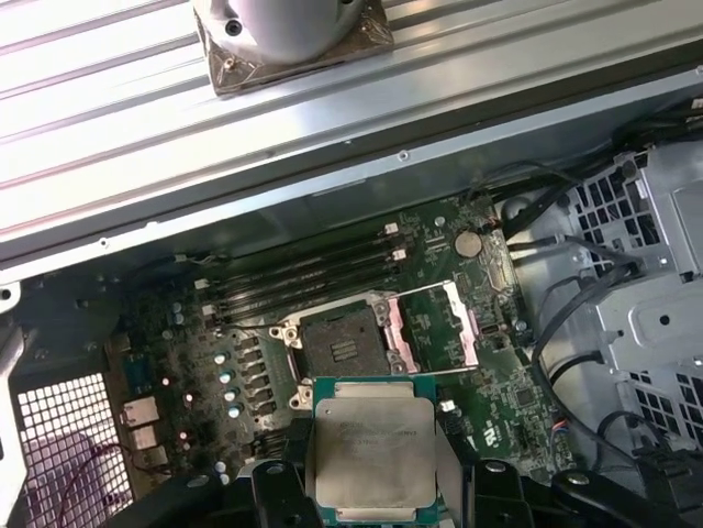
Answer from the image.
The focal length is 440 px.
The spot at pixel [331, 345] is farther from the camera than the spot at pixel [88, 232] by 13.8 cm.
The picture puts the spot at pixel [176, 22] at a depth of 38.5 cm.
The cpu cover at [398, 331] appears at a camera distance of 32.3 cm.
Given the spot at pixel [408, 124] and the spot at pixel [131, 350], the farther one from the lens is the spot at pixel [131, 350].
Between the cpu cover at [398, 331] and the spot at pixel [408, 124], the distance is 17.2 cm.
